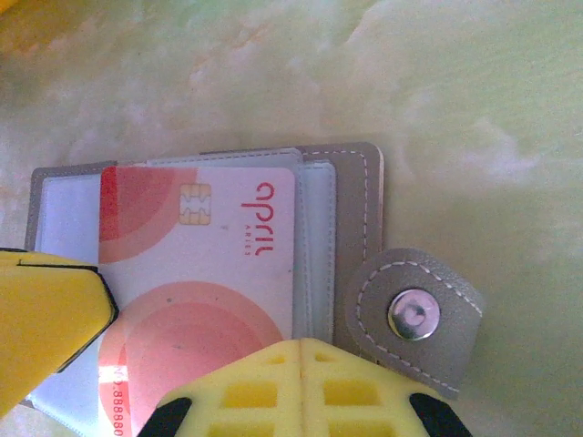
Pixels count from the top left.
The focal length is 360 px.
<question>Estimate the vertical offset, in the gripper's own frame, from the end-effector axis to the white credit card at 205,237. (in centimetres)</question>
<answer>2.7 up</answer>
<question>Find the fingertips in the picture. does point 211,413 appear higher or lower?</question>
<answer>lower</answer>
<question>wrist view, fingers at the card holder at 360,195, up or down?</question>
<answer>up</answer>
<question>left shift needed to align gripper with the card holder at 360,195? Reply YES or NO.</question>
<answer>NO</answer>
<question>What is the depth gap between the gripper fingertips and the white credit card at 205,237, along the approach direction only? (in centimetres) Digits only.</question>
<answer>1.6</answer>
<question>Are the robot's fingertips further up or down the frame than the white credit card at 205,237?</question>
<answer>down</answer>
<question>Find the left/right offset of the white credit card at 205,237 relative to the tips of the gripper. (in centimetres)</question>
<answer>2.6 to the left</answer>
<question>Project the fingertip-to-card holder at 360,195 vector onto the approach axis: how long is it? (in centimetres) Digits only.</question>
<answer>1.5</answer>
